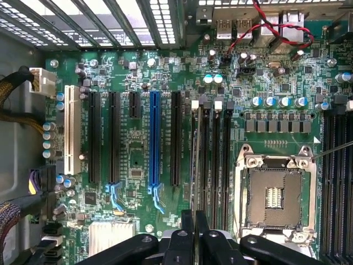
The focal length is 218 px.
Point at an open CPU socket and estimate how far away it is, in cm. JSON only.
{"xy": [273, 195], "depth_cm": 20.9}
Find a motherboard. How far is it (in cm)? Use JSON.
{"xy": [134, 182], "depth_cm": 22.0}
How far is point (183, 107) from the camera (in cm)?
21.4
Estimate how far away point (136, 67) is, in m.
0.216
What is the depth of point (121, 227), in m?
0.214
